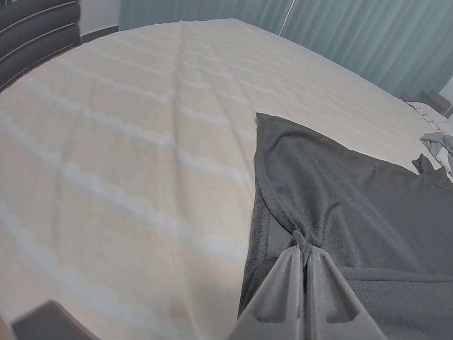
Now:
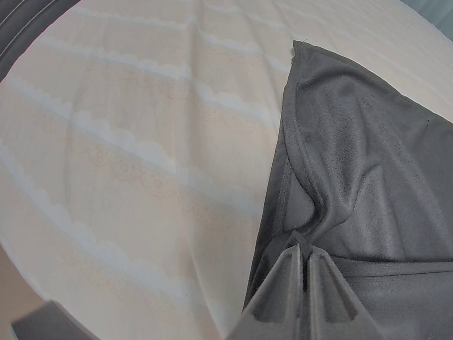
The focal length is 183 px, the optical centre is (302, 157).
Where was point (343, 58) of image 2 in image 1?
[297, 126]
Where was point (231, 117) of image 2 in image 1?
[209, 178]
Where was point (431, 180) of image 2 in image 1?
[386, 214]
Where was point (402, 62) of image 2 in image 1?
[347, 122]
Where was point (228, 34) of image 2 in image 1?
[201, 108]
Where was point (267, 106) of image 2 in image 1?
[238, 169]
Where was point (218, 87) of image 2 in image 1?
[196, 153]
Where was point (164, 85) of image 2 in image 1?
[149, 149]
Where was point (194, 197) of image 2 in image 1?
[182, 245]
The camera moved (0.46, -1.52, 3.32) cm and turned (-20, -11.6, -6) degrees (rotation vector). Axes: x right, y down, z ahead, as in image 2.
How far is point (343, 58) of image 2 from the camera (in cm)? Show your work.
In image 1: (297, 126)
Lens distortion: too large to triangulate
Estimated depth ≈ 21.2 cm
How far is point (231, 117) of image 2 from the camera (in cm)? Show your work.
In image 1: (209, 178)
Lens distortion: too large to triangulate
Estimated depth ≈ 14.6 cm
